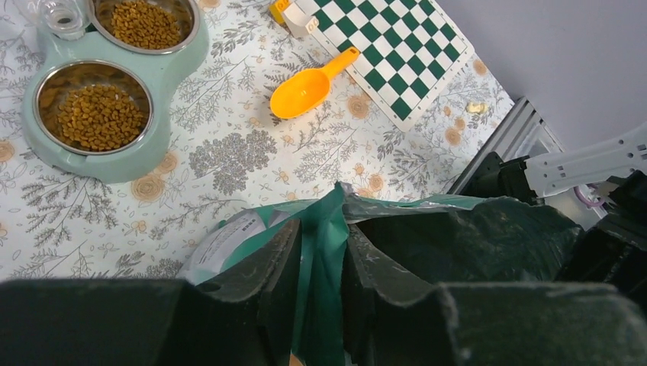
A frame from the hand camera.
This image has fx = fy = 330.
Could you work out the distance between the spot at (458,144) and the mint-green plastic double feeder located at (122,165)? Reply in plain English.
The distance from the spot at (458,144) to the mint-green plastic double feeder located at (122,165) is 59.4cm.
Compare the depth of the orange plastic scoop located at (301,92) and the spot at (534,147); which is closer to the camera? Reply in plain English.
The orange plastic scoop located at (301,92) and the spot at (534,147) differ in depth, and the closer of them is the orange plastic scoop located at (301,92).
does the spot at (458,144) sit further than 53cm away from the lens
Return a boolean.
true
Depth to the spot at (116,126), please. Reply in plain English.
The estimated depth of the spot at (116,126) from the camera is 41.0cm.
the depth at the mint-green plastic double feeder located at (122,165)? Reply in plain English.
Looking through the camera, the mint-green plastic double feeder located at (122,165) is about 39.3cm away.
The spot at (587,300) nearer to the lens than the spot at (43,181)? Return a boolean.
true
